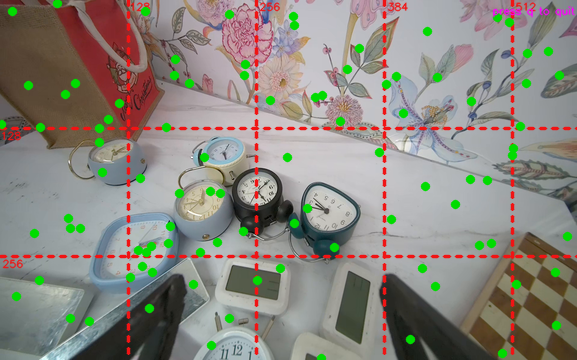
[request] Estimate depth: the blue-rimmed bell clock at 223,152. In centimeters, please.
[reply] 37.6 centimeters
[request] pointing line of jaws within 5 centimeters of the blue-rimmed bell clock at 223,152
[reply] no
